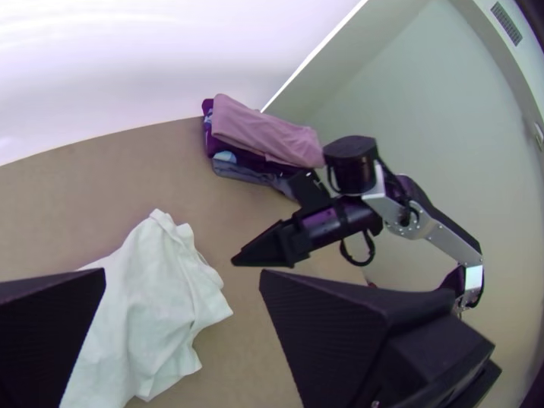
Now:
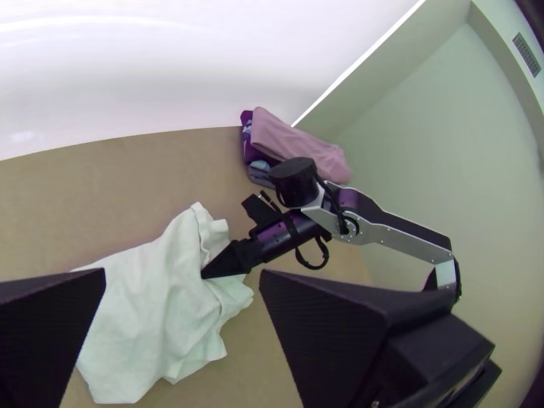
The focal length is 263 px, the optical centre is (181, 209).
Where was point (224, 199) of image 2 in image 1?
[188, 198]
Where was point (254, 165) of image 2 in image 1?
[218, 157]
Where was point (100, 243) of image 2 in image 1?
[56, 261]
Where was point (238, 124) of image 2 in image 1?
[200, 114]
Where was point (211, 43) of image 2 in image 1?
[158, 31]
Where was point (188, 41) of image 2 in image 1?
[131, 32]
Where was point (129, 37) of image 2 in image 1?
[64, 36]
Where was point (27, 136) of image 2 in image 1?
out of view
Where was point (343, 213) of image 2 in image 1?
moved
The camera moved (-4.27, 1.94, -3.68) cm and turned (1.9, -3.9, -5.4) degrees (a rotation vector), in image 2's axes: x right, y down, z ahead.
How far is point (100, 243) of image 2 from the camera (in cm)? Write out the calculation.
Same point in image 1: (56, 261)
Lens distortion: too large to triangulate
Depth ≈ 40.1 cm
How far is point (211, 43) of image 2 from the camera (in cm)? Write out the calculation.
Same point in image 1: (158, 31)
Lens distortion: too large to triangulate
Depth ≈ 43.1 cm
